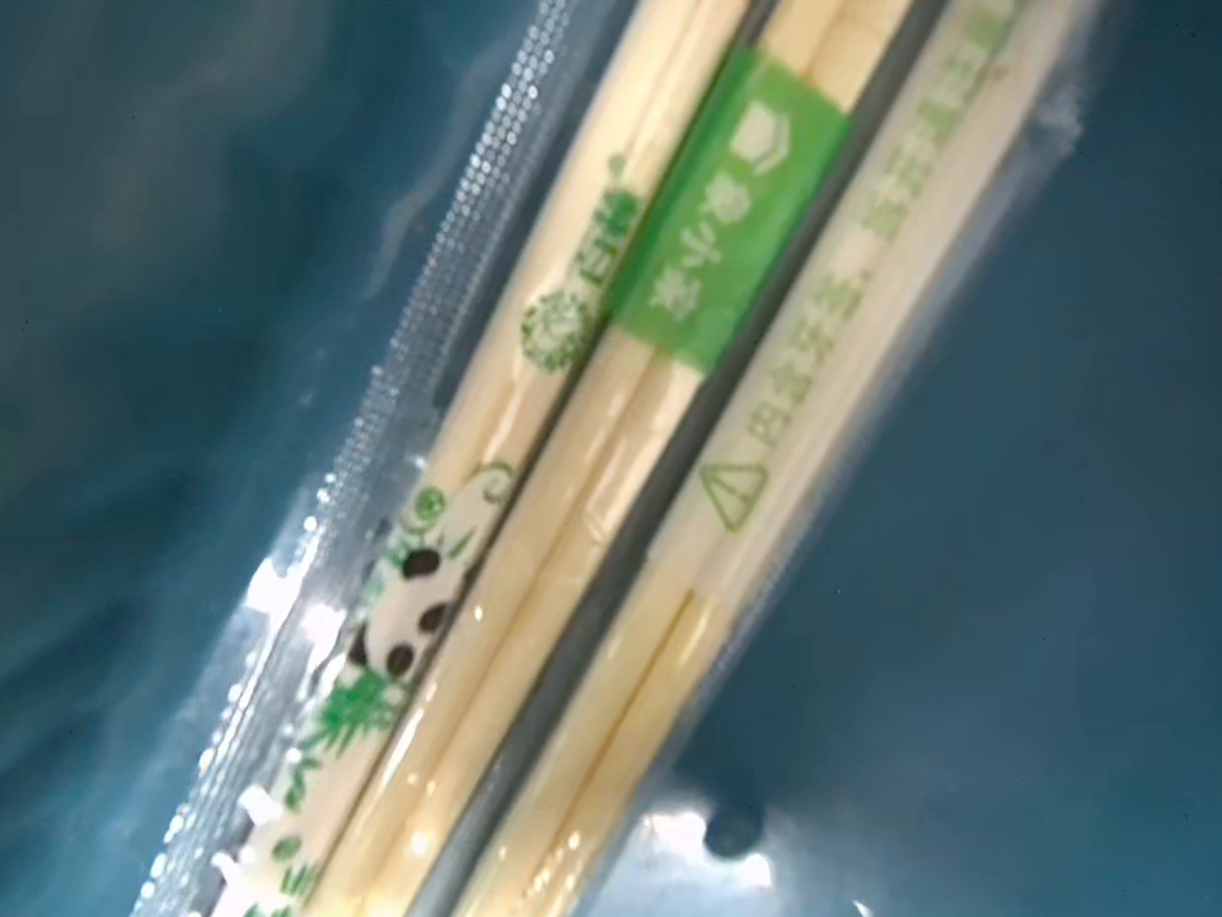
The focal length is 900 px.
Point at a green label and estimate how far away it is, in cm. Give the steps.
Position in the image: (765, 136)
Endpoints: (667, 179), (786, 240)
Span in pixels = √((786 - 667)² + (240 - 179)²) = 134 px
True span ≈ 1.3 cm
Depth = focal length · true span / span in pixels = 900 · 1.3 / 134 = 8.7 cm
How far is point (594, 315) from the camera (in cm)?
9.0
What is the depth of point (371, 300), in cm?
8.8
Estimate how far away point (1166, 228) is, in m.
0.091
